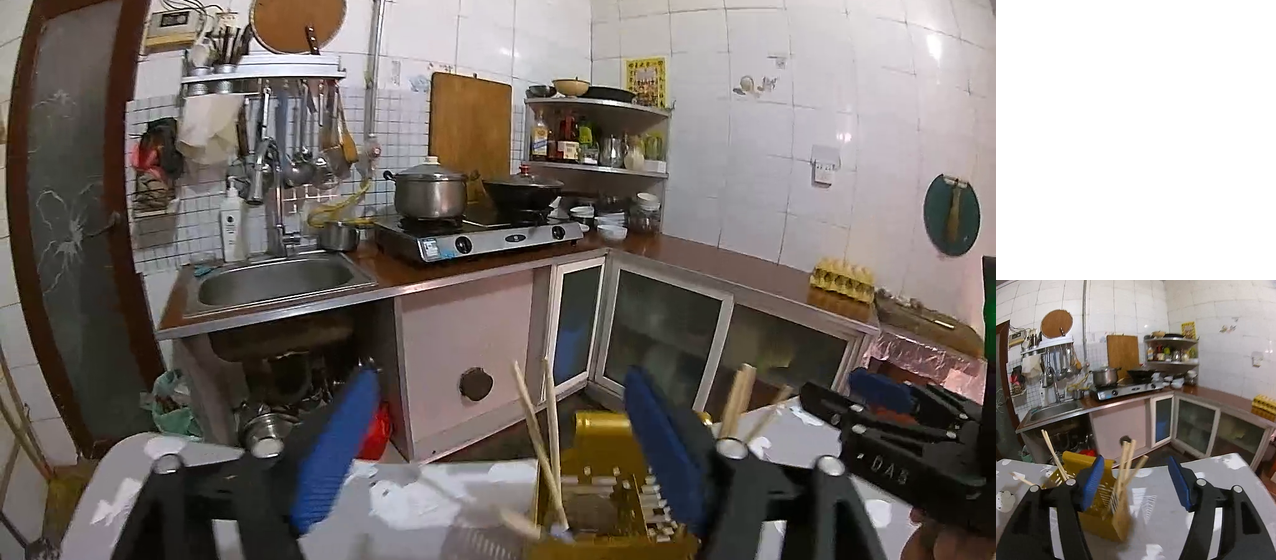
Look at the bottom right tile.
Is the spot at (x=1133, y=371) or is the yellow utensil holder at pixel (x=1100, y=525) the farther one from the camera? The spot at (x=1133, y=371).
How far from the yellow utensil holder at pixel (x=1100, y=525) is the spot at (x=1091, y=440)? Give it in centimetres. They're about 114.9 cm apart.
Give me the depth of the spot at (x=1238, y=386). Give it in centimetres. The camera is 117.9 cm from the spot at (x=1238, y=386).
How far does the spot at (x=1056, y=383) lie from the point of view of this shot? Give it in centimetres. 117.2 cm, roughly.
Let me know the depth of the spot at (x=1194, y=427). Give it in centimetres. Roughly 132.4 cm from the viewpoint.
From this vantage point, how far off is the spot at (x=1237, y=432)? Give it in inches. Around 35.6 in.
